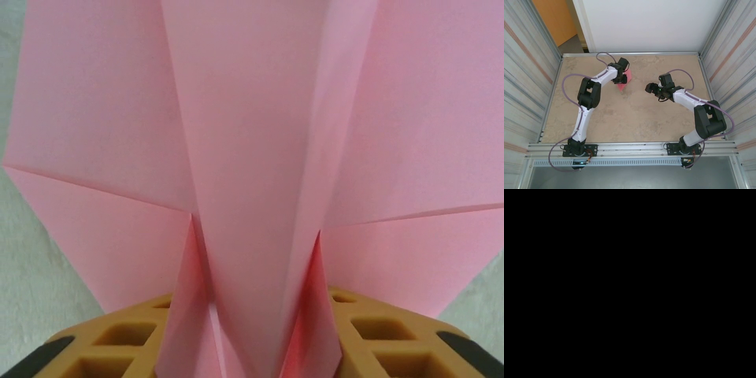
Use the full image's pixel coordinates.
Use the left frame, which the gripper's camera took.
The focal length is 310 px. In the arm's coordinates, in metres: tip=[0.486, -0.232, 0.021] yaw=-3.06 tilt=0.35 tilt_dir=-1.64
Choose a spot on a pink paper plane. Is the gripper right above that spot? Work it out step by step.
Pink paper plane: at (252, 157)
Where the gripper would land: (251, 299)
Offset right in the image ≈ -0.001 m
Offset up in the image ≈ 0.042 m
Image right, in the arm's axes = (cos(yaw), sin(yaw)) = (cos(-3.06), sin(-3.06)) = (-0.997, -0.082)
Image up, in the arm's axes = (-sin(yaw), cos(yaw)) = (0.082, -0.997)
Move = offset right × image right + offset up × image up = -0.001 × (-0.997, -0.082) + 0.042 × (0.082, -0.997) = (0.004, -0.042) m
Goal = tip + move = (0.486, -0.232) + (0.004, -0.042) = (0.490, -0.274) m
Distance to move = √(0.004² + (-0.042)²) = 0.042 m
Lined up (within 0.02 m)? 0.042 ≥ 0.02, so no
